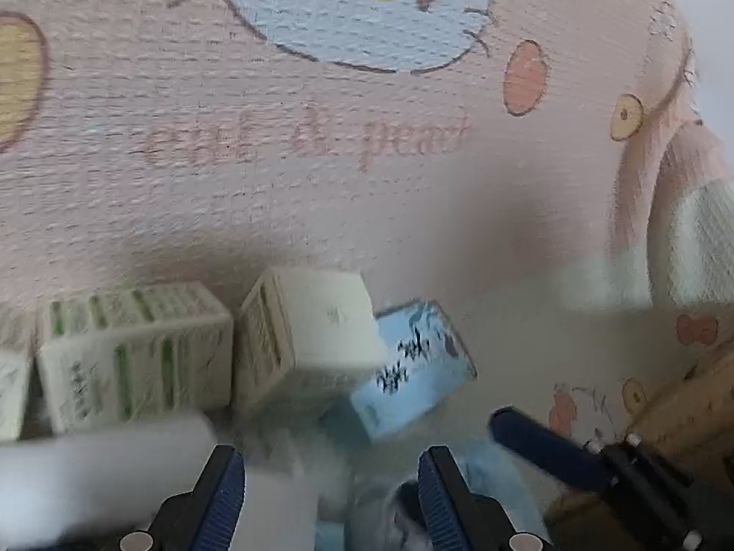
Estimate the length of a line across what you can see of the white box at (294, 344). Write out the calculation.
Actual span ≈ 6.9 cm
Opposite edges: (235, 344), (383, 344)
Apparent span = 383 - 235 = 148 px
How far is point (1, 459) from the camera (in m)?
0.139
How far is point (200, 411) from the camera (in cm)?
20.9
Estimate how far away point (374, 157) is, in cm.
24.7
